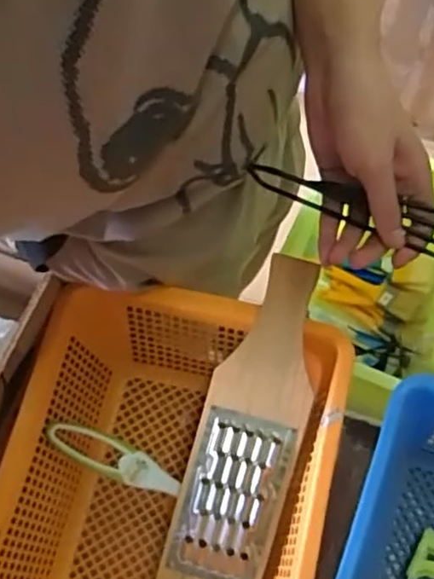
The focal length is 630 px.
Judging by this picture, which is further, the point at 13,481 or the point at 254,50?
the point at 13,481

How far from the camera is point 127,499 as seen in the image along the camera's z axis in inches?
25.42

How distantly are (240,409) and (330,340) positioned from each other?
107mm

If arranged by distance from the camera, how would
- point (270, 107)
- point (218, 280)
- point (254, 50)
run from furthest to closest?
point (218, 280) > point (270, 107) > point (254, 50)

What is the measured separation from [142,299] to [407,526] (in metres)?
0.360

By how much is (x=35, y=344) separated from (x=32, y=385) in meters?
0.038

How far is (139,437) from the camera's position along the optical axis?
26.61 inches

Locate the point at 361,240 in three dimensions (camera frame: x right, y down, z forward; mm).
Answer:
(113, -35, 497)

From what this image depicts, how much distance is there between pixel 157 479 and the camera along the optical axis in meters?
0.574

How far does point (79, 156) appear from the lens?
1.080ft

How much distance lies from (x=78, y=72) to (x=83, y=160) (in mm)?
60

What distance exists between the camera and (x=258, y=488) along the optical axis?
1.800 ft

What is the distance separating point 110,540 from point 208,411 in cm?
18.2

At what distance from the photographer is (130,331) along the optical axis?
0.661 meters

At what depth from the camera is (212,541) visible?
545mm

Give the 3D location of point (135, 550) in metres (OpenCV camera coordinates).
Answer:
(-0.083, 0.271, 0.620)

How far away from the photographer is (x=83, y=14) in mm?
268

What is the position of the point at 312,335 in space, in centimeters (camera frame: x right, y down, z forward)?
(9.2, 4.8, 59.9)

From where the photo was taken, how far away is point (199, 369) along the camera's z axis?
2.288 feet

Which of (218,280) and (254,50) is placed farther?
(218,280)

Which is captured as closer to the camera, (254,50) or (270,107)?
(254,50)

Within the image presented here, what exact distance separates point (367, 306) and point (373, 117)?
75.0cm

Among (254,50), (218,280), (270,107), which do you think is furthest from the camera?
(218,280)
